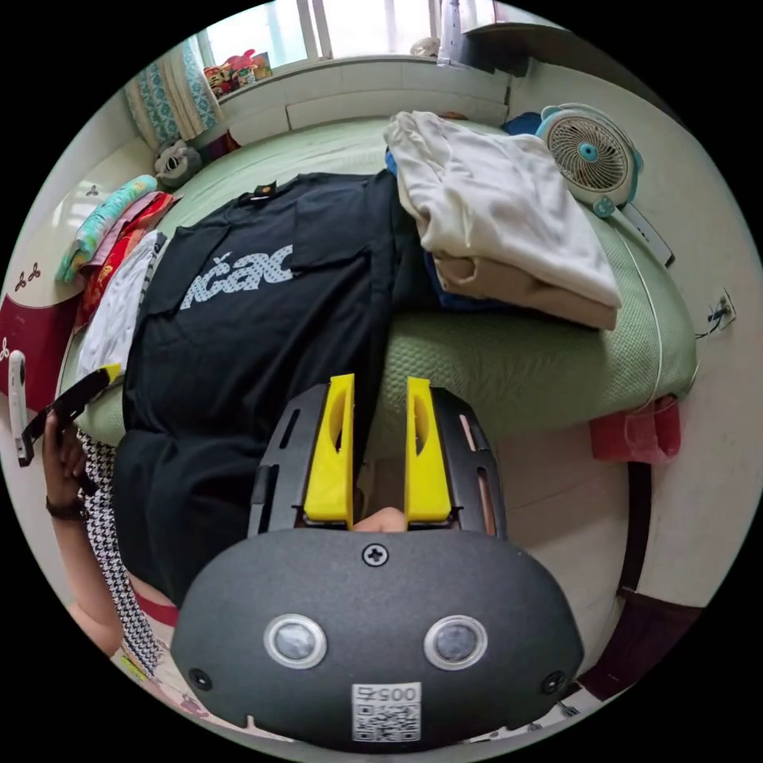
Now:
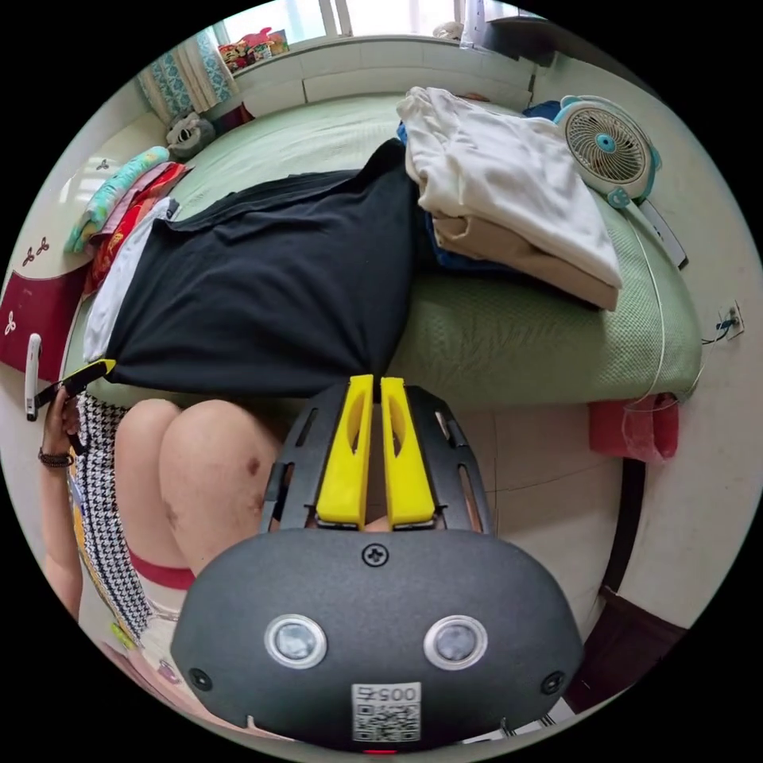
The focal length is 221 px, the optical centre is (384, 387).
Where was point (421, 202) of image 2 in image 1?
[424, 242]
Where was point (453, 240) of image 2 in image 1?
[459, 284]
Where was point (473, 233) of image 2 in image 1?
[480, 275]
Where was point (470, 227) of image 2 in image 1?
[477, 270]
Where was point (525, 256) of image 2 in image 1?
[531, 292]
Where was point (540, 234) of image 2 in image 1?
[544, 268]
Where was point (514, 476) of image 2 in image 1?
[522, 494]
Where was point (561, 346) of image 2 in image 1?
[564, 372]
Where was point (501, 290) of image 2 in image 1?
[503, 324]
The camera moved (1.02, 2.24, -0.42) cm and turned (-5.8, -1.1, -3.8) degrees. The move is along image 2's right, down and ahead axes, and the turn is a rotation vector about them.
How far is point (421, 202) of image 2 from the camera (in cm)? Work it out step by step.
Match in image 1: (424, 242)
Lens distortion: too large to triangulate
Depth ≈ 12.3 cm
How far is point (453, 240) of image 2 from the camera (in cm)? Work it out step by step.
Match in image 1: (459, 284)
Lens distortion: too large to triangulate
Depth ≈ 12.9 cm
